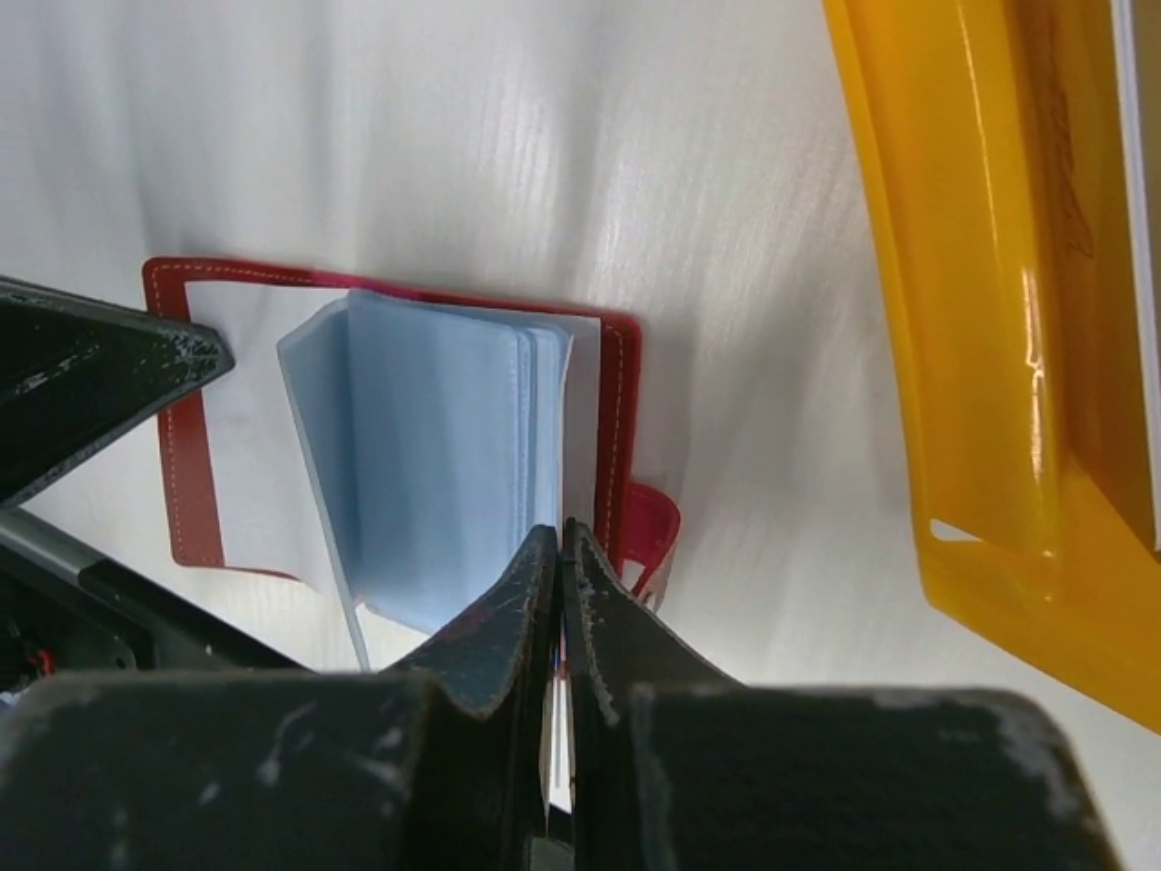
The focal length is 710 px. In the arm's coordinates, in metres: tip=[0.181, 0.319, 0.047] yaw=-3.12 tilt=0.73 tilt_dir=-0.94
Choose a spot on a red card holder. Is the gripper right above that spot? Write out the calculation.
Red card holder: pixel (635, 516)
Where the gripper would land: (621, 491)
Offset right in the picture ~ 0.004 m
Offset up in the picture ~ -0.007 m
Picture right, in the arm's axes = (cos(yaw), sin(yaw)) = (cos(-3.12), sin(-3.12)) = (-1.000, -0.022)
Picture up, in the arm's axes = (-sin(yaw), cos(yaw)) = (0.022, -1.000)
Move = offset right * picture right + offset up * picture up = 0.004 * (-1.000, -0.022) + (-0.007) * (0.022, -1.000) = (-0.004, 0.007) m
Target = tip + move = (0.181, 0.319) + (-0.004, 0.007) = (0.177, 0.326) m
Length of the move = sqrt((-0.004)**2 + 0.007**2) = 0.008 m
Lined up (within 0.02 m)? 0.008 < 0.02, so yes
